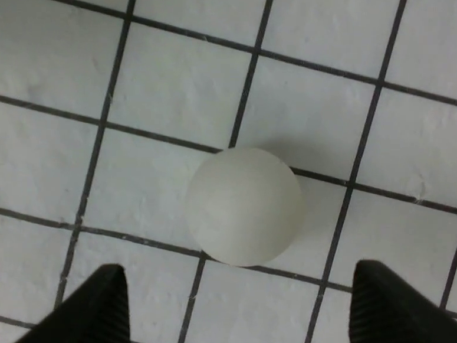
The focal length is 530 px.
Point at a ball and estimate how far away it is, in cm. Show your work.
Location: (243, 198)
Edge pixels: (245, 148), (245, 265)
Size in the image = 265 - 148 = 117 px
Real size ≈ 4.1 cm
Distance from the camera = focal length * real size / size in the image = 530 * 4.1 / 117 = 18.6 cm
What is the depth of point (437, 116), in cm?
20.2
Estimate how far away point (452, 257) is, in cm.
20.7
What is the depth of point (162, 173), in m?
0.200
